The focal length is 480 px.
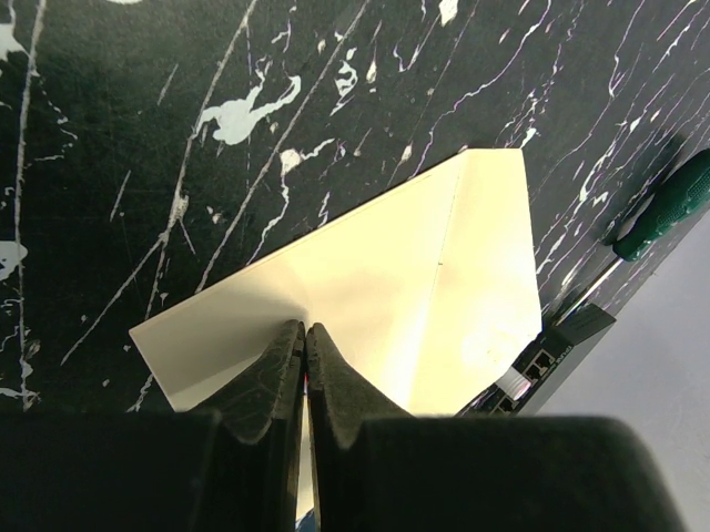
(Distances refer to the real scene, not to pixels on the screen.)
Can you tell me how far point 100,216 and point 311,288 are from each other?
0.223 feet

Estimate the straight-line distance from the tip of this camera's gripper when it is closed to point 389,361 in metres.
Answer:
0.078

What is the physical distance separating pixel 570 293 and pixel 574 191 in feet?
0.546

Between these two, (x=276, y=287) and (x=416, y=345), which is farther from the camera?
(x=416, y=345)

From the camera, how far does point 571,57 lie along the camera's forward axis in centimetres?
15.9

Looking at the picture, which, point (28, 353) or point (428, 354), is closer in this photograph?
point (28, 353)

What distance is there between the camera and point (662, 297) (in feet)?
2.116

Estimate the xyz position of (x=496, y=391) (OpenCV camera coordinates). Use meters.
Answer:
(0.126, 0.114, 0.444)

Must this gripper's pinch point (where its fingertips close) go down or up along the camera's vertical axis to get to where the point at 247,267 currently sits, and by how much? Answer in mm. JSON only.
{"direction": "up", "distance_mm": 19}

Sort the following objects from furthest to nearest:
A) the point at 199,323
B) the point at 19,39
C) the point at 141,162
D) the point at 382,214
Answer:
the point at 382,214, the point at 199,323, the point at 141,162, the point at 19,39

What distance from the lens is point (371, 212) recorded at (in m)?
0.136

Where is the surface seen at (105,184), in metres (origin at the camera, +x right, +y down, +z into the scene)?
(-0.043, -0.014, 0.079)

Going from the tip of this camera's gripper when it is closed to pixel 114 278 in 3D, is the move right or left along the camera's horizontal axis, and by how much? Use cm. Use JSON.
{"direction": "left", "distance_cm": 3.2}

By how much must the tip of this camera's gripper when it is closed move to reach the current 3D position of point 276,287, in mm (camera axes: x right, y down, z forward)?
(-5, -13, -19)

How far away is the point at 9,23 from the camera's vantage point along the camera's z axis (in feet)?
0.189

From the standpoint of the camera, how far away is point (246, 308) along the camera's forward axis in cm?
12.5

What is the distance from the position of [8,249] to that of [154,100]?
0.115 ft

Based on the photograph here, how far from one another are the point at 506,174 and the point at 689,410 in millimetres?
632

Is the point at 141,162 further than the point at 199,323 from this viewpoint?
No

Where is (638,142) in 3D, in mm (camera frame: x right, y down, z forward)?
(144, -63, 258)

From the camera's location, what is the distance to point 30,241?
0.076 metres

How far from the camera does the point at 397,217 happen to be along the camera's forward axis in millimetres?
147

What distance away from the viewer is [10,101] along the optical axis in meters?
0.063

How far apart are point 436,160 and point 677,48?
0.143m

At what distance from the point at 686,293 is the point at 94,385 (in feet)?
2.306

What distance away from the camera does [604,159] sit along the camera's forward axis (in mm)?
239

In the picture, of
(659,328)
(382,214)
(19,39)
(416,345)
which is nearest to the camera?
(19,39)
